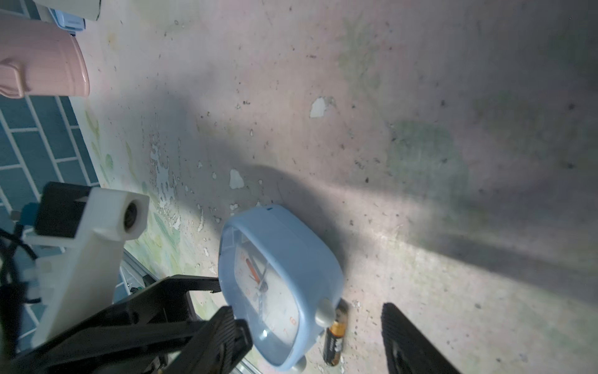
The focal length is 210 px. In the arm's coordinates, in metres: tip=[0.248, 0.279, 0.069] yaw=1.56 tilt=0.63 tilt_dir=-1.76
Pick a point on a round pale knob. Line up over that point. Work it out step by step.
Round pale knob: pixel (325, 312)
Spot straight below the gripper: (353, 250)
Offset right in the picture ≈ 0.000 m
Offset up in the picture ≈ -0.018 m
Picture right, in the arm's axes = (cos(yaw), sin(yaw)) = (cos(1.56), sin(1.56)) = (0.011, 1.000)
Picture up, in the arm's axes = (-sin(yaw), cos(yaw)) = (-1.000, 0.011)
Move = offset right × picture right + offset up × picture up = 0.000 × (0.011, 1.000) + (-0.018) × (-1.000, 0.011) = (0.018, 0.000) m
New position = tip + move = (0.248, 0.279) + (0.018, 0.000) = (0.266, 0.279) m
Distance to move = √(0.018² + 0.000²) = 0.018 m
Already lined up (within 0.02 m)? 0.018 < 0.02, so yes
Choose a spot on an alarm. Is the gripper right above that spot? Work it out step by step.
Alarm: pixel (279, 268)
Spot straight below the gripper: (353, 250)
Offset right in the picture ≈ -0.023 m
Offset up in the picture ≈ 0.005 m, ignoring height (the point only appears below the landing spot because of the viewpoint)
Picture right, in the arm's axes = (cos(yaw), sin(yaw)) = (cos(1.56), sin(1.56)) = (0.011, 1.000)
Picture up, in the arm's axes = (-sin(yaw), cos(yaw)) = (-1.000, 0.011)
Move = offset right × picture right + offset up × picture up = -0.023 × (0.011, 1.000) + 0.005 × (-1.000, 0.011) = (-0.005, -0.023) m
New position = tip + move = (0.248, 0.279) + (-0.005, -0.023) = (0.243, 0.256) m
Distance to move = √((-0.005)² + (-0.023)²) = 0.024 m
Lined up (within 0.02 m)? 0.024 ≥ 0.02, so no
